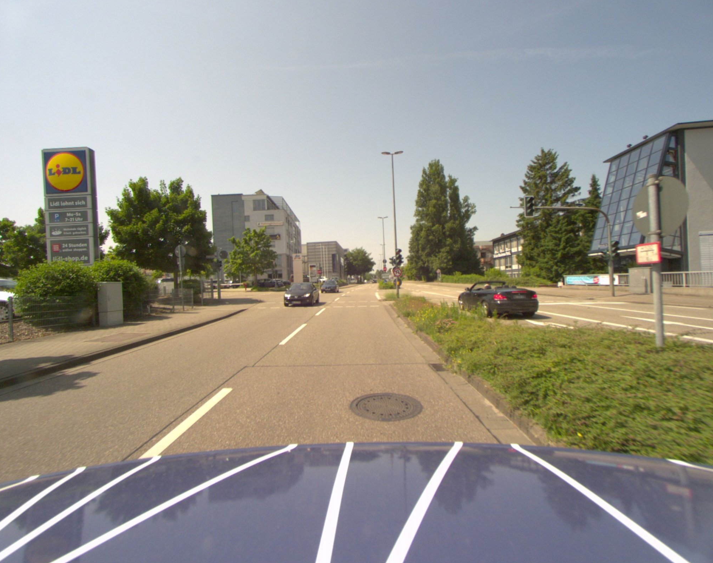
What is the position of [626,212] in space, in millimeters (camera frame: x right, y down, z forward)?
(26642, -6803, 32426)

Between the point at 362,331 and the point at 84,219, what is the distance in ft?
44.9

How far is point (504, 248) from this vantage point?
72972 millimetres

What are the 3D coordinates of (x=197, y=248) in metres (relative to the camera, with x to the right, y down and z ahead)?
(-10.64, -2.21, 21.18)

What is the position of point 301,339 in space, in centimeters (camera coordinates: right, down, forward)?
(-159, 164, 909)

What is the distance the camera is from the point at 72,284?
384 inches

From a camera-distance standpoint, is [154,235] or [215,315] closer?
[215,315]

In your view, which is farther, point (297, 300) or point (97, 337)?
point (297, 300)

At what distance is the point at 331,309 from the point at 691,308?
644 inches

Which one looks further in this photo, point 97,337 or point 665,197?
point 97,337

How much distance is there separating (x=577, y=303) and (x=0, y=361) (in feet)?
75.1

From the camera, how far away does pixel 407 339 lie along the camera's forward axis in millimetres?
8833

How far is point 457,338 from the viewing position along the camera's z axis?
6.70m

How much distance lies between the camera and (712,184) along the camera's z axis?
26.1 meters

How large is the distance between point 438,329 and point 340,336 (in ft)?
9.26

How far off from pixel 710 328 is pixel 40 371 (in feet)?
54.0

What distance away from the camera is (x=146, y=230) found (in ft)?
62.7

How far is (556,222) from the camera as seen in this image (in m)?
37.1

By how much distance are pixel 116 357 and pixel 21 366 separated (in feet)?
5.03

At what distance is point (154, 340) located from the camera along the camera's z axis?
29.0ft

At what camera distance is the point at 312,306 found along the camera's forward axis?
18519 mm

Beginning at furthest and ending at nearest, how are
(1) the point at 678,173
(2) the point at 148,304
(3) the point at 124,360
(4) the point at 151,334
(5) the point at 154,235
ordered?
(1) the point at 678,173, (5) the point at 154,235, (2) the point at 148,304, (4) the point at 151,334, (3) the point at 124,360

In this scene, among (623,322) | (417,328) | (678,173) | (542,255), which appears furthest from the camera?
(542,255)
